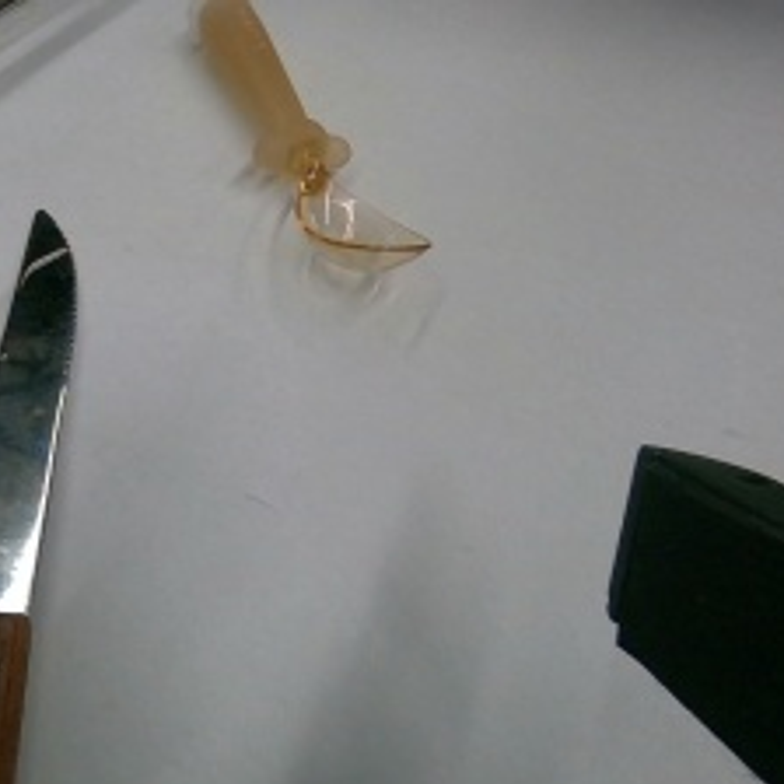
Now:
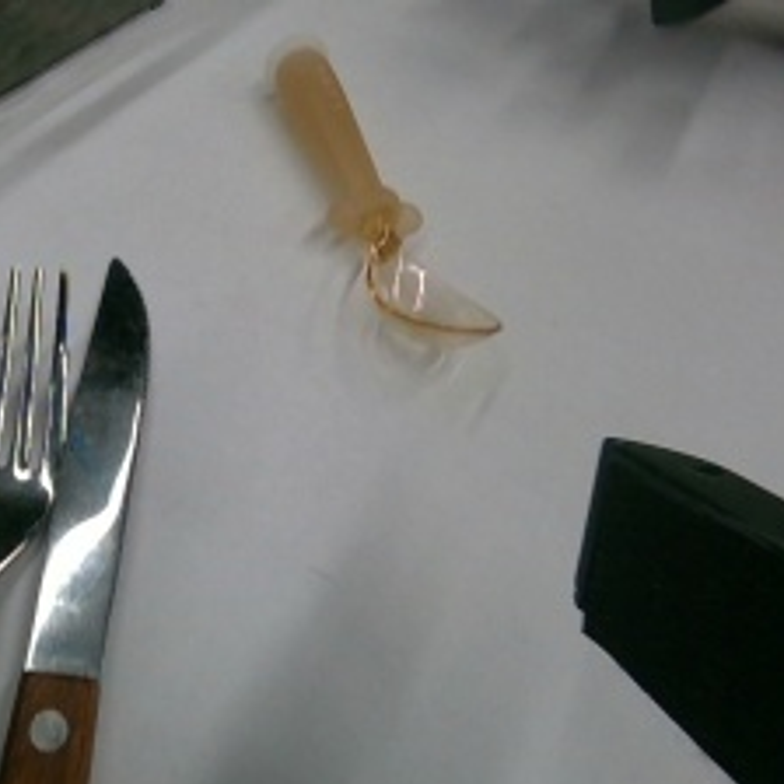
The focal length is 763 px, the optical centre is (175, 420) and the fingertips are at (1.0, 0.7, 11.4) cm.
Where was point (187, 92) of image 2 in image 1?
[111, 47]
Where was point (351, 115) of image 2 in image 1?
[274, 54]
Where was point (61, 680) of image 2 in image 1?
out of view
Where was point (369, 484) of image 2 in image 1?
[306, 412]
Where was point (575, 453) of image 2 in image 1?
[520, 370]
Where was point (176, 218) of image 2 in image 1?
[102, 168]
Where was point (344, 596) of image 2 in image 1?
[286, 523]
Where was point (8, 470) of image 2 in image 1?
out of view
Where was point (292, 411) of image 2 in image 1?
[225, 345]
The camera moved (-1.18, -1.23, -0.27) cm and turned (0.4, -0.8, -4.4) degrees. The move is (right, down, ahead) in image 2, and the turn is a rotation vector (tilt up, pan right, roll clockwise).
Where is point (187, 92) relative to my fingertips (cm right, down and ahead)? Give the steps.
Match in image 1: (111, 47)
Lens distortion: small
With the camera's turn undone = (111, 47) rotated by (-0.4, 0.8, 4.4) degrees = (150, 50)
Disparity in y = 50 - 92 = -42 px
Pixels from centre = 50 - 420 = -370 px
Depth = (focal length * move down - pixels from centre * move ahead) / disparity = (763 * (-1.23) - (-370) * (-0.27)) / (-42) = (-938.49 - 99.9) / (-42) = -1038.39 / (-42) = 24.7 cm
Right of the camera = (x - centre x) * depth / focal length = (187 - 175) * 24.7 / 763 = 0.4 cm
Down from the camera = (y - centre y) * depth / focal length = (92 - 420) * 24.7 / 763 = -10.6 cm
From the fingertips = (right, down, depth) - fingertips = (0.4, -10.6, 24.7) - (1.0, 0.7, 11.4) = (-0.6, -11.3, 13.3) cm
Between the fingers? no
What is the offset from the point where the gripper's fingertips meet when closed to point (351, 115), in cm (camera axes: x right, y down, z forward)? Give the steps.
Match in image 1: (274, 54)
Lens distortion: small
With the camera's turn undone = (274, 54) rotated by (-0.4, 0.8, 4.4) degrees = (312, 69)
Disparity in y = 69 - 115 = -46 px
Pixels from centre = 69 - 420 = -351 px
Depth = (focal length * move down - pixels from centre * move ahead) / disparity = (763 * (-1.23) - (-351) * (-0.27)) / (-46) = (-938.49 - 94.77) / (-46) = -1033.26 / (-46) = 22.5 cm
Right of the camera = (x - centre x) * depth / focal length = (351 - 175) * 22.5 / 763 = 5.2 cm
Down from the camera = (y - centre y) * depth / focal length = (115 - 420) * 22.5 / 763 = -9.0 cm
From the fingertips = (right, down, depth) - fingertips = (5.2, -9.0, 22.5) - (1.0, 0.7, 11.4) = (4.2, -9.7, 11.1) cm
Between the fingers? no
